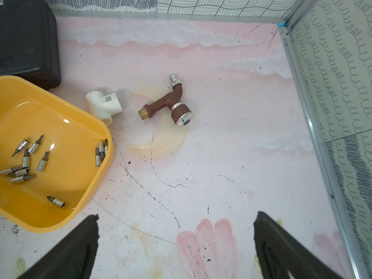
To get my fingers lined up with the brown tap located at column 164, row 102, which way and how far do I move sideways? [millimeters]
Best guess: 23 mm to the left.
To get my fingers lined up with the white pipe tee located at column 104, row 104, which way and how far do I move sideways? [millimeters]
Best guess: 133 mm to the left.
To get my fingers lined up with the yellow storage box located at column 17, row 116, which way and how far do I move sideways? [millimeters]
Best guess: 307 mm to the left.
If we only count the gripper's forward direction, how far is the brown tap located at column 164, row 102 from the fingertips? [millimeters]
259 mm from the fingertips.
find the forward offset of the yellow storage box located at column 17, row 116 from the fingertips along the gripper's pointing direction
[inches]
Something like 9.0 in.
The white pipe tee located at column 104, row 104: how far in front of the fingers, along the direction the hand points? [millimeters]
230 mm along the approach axis.
